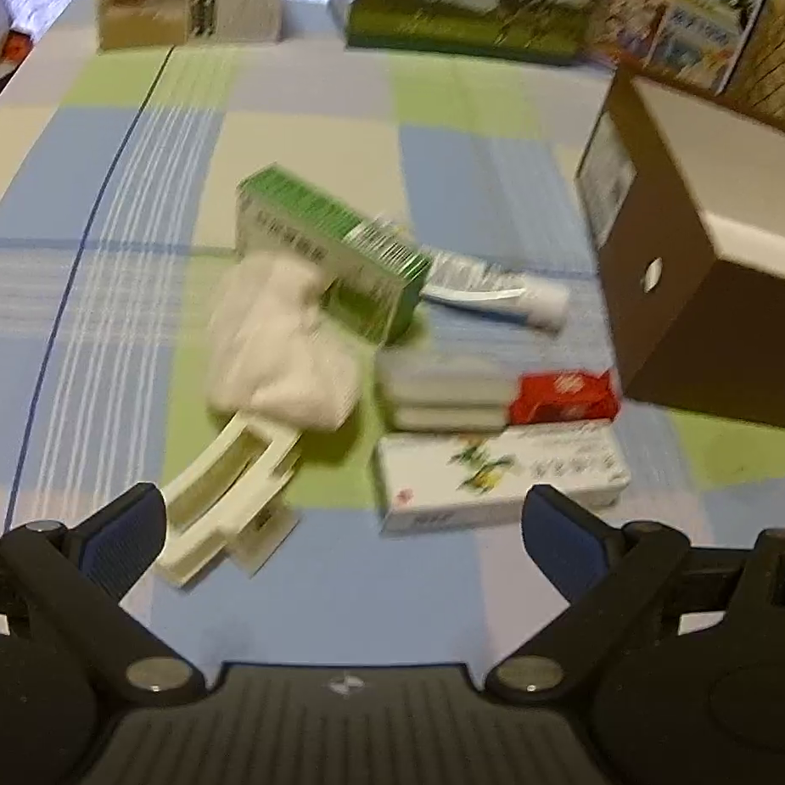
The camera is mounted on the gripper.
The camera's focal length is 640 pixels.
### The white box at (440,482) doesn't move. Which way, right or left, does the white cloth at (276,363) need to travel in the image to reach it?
Right

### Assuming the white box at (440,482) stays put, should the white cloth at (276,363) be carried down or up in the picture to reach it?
Down

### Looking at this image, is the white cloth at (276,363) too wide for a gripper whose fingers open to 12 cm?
No

